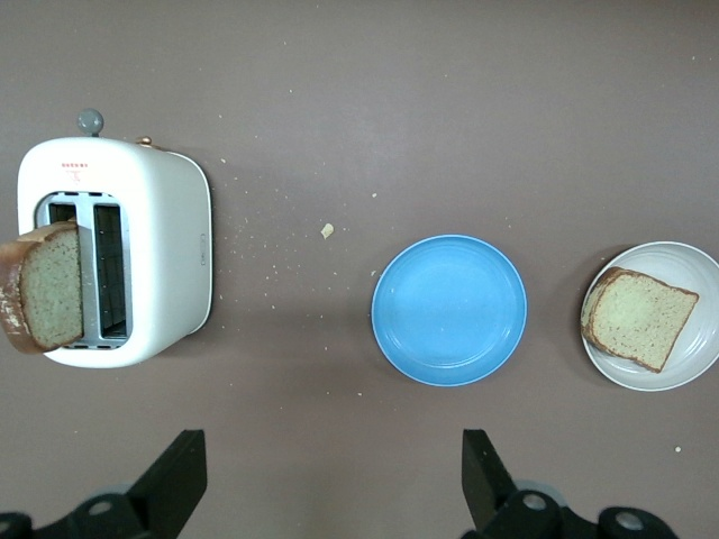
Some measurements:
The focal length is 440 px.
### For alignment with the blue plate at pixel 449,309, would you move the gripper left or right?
right

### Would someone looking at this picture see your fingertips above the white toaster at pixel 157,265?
no

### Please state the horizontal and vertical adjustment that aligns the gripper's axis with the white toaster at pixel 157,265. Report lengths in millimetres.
left by 188 mm, up by 48 mm

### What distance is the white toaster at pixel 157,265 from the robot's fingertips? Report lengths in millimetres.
~324 mm

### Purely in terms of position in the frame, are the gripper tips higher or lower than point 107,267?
lower

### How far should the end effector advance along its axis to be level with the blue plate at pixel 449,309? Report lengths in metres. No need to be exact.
~0.41 m

